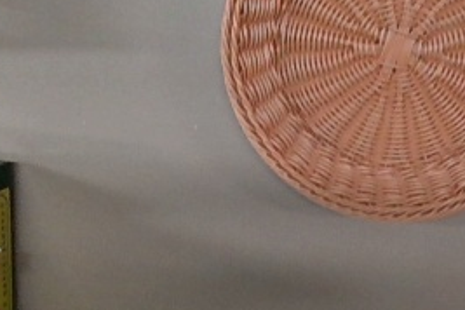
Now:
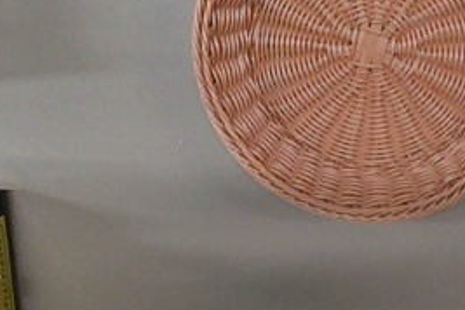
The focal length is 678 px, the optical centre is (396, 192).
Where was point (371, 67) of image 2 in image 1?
[396, 67]
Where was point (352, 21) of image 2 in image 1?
[381, 21]
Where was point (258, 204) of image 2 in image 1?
[269, 195]
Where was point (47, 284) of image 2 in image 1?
[46, 261]
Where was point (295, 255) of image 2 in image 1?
[302, 248]
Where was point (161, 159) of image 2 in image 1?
[175, 143]
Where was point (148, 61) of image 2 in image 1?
[171, 44]
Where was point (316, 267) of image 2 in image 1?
[321, 262]
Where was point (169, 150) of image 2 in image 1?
[184, 134]
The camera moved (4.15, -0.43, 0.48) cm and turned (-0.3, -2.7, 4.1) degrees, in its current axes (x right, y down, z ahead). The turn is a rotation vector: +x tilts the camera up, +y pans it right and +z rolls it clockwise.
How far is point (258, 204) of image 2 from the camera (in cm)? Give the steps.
Same point in image 1: (269, 195)
Lens distortion: small
Without the rotation = (269, 195) rotated by (0.3, 2.7, -4.1) degrees = (302, 199)
Shift in x = 302 − 258 = 44 px
Pixels from centre = 302 − 396 = -94 px
Depth = (focal length × move right − pixels from centre × move ahead) / shift = (678 × 4.15 − (-94) × 0.48) / 44 = (2813.7 − (-45.12)) / 44 = 2858.82 / 44 = 65.0 cm
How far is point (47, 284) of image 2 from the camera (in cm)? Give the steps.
Same point in image 1: (46, 261)
Lens distortion: small
Without the rotation = (46, 261) rotated by (0.3, 2.7, -4.1) degrees = (91, 279)
Shift in x = 91 − 47 = 44 px
Pixels from centre = 91 − 396 = -305 px
Depth = (focal length × move right − pixels from centre × move ahead) / shift = (678 × 4.15 − (-305) × 0.48) / 44 = (2813.7 − (-146.4)) / 44 = 2960.1 / 44 = 67.3 cm
